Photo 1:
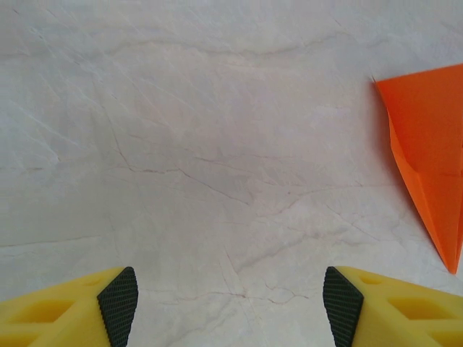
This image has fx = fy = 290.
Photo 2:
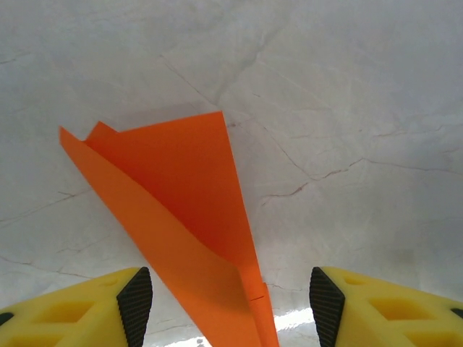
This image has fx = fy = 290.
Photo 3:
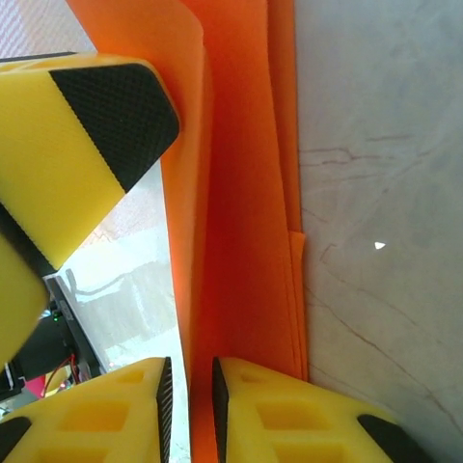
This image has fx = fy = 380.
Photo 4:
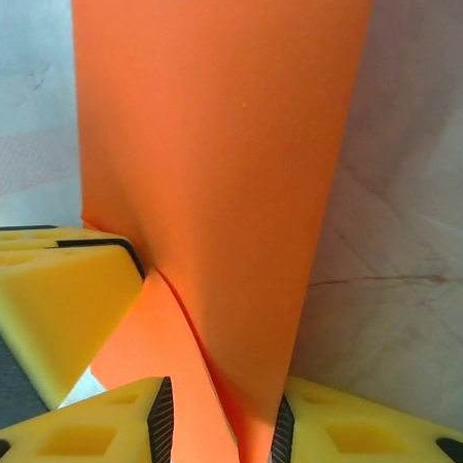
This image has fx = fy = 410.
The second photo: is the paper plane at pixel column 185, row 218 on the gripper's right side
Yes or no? no
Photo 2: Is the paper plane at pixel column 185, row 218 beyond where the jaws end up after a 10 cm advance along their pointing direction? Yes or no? no
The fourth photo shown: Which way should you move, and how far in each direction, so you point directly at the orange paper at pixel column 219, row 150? left 0.0 cm, then up 5.3 cm
